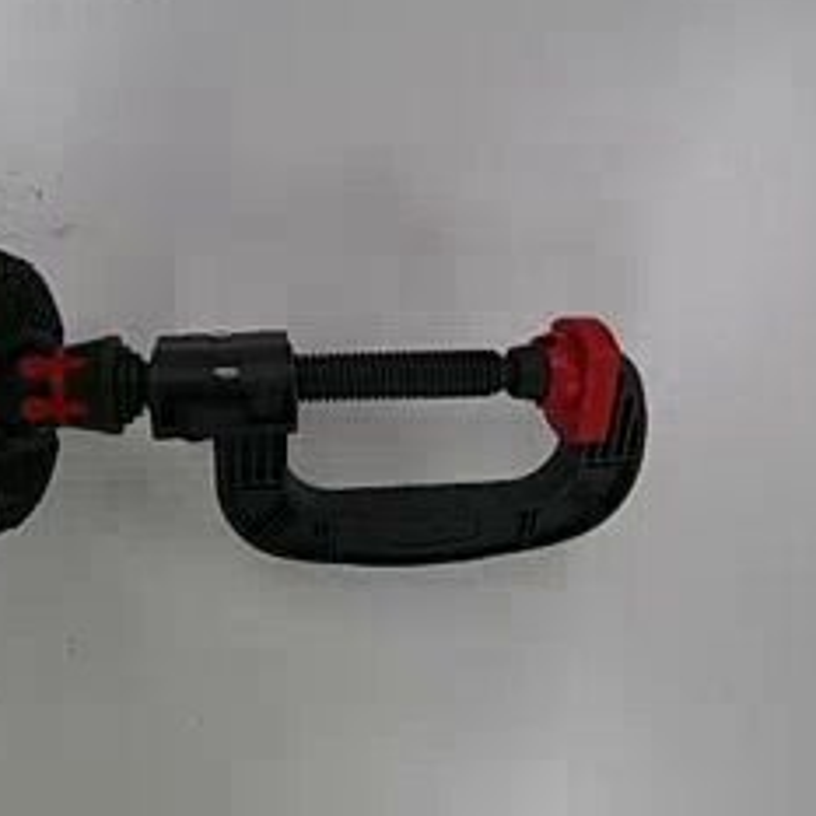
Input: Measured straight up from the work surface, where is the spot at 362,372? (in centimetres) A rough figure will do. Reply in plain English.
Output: Its height is 6 centimeters.
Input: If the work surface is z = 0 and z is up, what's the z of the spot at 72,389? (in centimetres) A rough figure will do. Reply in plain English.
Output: Its height is 6 centimeters.
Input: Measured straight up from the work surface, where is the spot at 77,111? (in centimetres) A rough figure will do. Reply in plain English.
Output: Its height is 0 centimeters.
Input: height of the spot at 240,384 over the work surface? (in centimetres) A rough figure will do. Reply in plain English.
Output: Its height is 6 centimeters.
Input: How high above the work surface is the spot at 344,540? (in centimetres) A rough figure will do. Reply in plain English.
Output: It's 5 centimeters up.
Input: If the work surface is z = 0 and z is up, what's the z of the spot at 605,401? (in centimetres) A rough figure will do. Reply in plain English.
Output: It's 7 centimeters up.
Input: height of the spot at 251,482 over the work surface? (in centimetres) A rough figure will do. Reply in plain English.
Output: Its height is 5 centimeters.
